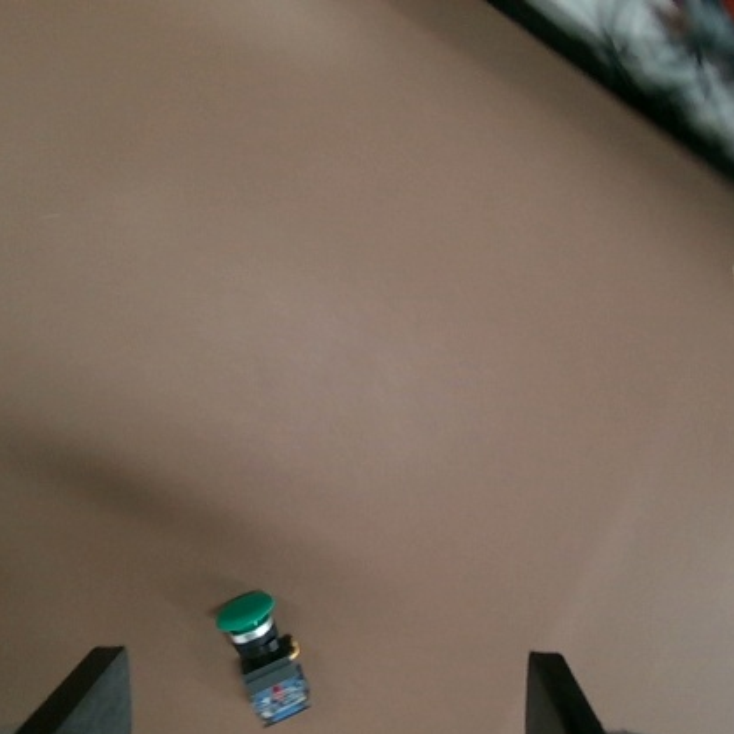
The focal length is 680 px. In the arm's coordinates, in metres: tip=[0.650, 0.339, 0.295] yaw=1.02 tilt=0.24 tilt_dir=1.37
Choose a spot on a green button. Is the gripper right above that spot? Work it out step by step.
Green button: pixel (260, 656)
Spot straight below the gripper: (258, 499)
Gap right in the picture ≈ -0.002 m
Gap up in the picture ≈ -0.098 m
Picture right, in the arm's axes = (cos(yaw), sin(yaw)) = (cos(1.02), sin(1.02)) = (0.523, 0.852)
Picture up, in the arm's axes = (-sin(yaw), cos(yaw)) = (-0.852, 0.523)
Move = gap right × picture right + gap up × picture up = -0.002 × (0.523, 0.852) + (-0.098) × (-0.852, 0.523) = (0.082, -0.053) m
New position = tip + move = (0.650, 0.339) + (0.082, -0.053) = (0.732, 0.286) m
Length of the move = √(0.082² + (-0.053)²) = 0.098 m
Lined up (within 0.02 m)? 0.098 ≥ 0.02, so no
